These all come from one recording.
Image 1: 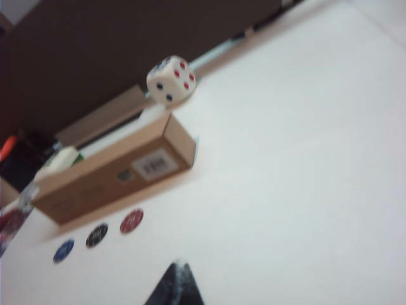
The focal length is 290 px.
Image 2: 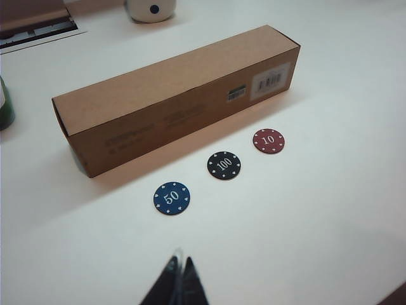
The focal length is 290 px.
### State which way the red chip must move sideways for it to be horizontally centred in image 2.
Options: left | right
left

